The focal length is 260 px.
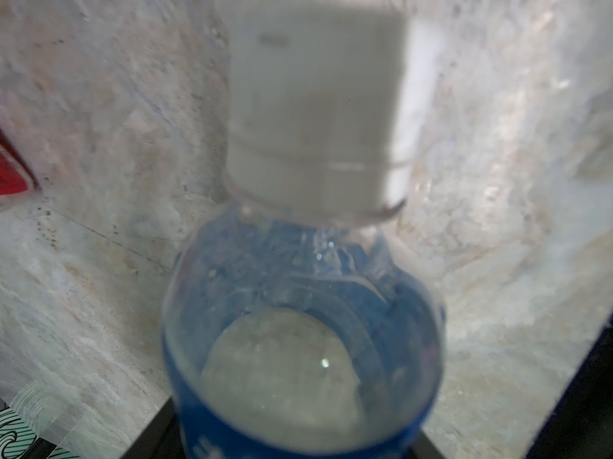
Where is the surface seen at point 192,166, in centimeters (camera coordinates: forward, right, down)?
(10.8, -5.0, -2.6)

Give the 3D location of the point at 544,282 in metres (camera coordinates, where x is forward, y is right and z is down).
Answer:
(0.098, 0.081, 0.017)

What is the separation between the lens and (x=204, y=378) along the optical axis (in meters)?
0.108

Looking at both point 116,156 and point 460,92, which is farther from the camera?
point 116,156

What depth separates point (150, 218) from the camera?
12.8 cm

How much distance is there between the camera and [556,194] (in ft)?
0.279

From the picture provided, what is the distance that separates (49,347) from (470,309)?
1.250 ft

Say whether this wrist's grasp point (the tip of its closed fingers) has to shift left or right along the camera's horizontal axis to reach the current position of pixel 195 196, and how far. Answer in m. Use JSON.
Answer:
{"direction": "left", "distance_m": 0.041}

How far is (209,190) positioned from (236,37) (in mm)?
56

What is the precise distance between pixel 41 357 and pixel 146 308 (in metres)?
0.242

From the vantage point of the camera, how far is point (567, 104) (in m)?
0.075

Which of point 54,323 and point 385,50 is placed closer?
point 385,50

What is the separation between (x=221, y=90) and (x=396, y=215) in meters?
0.076

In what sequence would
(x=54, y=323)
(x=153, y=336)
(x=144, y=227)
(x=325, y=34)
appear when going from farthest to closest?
(x=54, y=323) > (x=153, y=336) > (x=144, y=227) > (x=325, y=34)

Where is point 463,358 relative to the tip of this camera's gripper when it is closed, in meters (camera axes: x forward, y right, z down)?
(0.028, 0.080, 0.002)

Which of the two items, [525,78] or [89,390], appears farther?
[89,390]

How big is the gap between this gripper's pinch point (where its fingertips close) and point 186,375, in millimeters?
47

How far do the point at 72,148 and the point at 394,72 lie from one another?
150 mm

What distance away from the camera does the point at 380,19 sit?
0.070 meters

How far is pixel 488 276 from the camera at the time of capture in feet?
0.333

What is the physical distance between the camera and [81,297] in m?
0.184

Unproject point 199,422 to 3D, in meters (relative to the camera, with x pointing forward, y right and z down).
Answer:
(0.065, -0.029, 0.048)

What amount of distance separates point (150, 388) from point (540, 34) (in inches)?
12.43

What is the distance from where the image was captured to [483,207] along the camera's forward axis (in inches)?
3.58

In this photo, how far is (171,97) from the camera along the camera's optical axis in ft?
0.316

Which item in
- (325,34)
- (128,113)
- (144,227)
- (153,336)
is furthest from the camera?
(153,336)

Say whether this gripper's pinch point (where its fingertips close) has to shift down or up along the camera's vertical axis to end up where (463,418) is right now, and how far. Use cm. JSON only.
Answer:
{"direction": "down", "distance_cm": 3.9}
